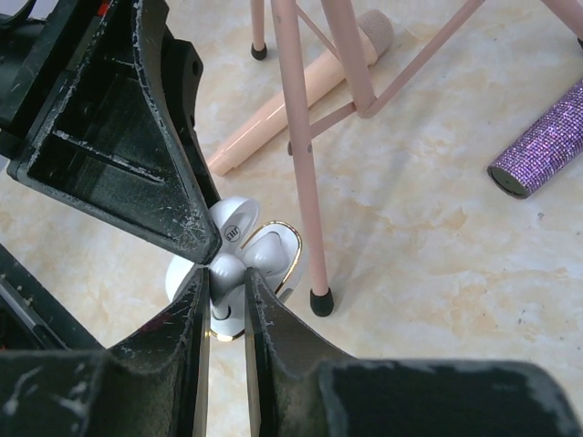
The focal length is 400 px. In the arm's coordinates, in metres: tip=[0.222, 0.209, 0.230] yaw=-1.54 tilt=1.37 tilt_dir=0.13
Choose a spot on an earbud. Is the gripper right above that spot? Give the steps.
Earbud: pixel (265, 255)
Where the gripper would land: (229, 276)
Error right in the picture ~ 0.012 m
Error up in the picture ~ 0.009 m
Picture right, in the arm's axes = (cos(yaw), sin(yaw)) = (cos(-1.54), sin(-1.54)) = (0.031, -1.000)
Picture up, in the arm's axes = (-sin(yaw), cos(yaw)) = (1.000, 0.031)
Move = error right * picture right + error up * picture up = 0.012 * (0.031, -1.000) + 0.009 * (1.000, 0.031) = (0.009, -0.012) m
New position = tip + move = (0.222, 0.209) + (0.009, -0.012) = (0.231, 0.197) m
Distance to move = sqrt(0.009**2 + (-0.012)**2) = 0.015 m
Lined up (within 0.02 m)? 0.015 < 0.02, so yes
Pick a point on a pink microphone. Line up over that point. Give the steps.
Pink microphone: pixel (324, 73)
Where the gripper would land: (229, 276)
Error right in the picture ~ 0.017 m
Error up in the picture ~ 0.272 m
Picture right, in the arm's axes = (cos(yaw), sin(yaw)) = (cos(-1.54), sin(-1.54)) = (0.031, -1.000)
Picture up, in the arm's axes = (-sin(yaw), cos(yaw)) = (1.000, 0.031)
Move = error right * picture right + error up * picture up = 0.017 * (0.031, -1.000) + 0.272 * (1.000, 0.031) = (0.273, -0.009) m
New position = tip + move = (0.222, 0.209) + (0.273, -0.009) = (0.495, 0.200) m
Distance to move = sqrt(0.273**2 + (-0.009)**2) = 0.273 m
Lined up to begin with (within 0.02 m)? 0.273 >= 0.02, so no
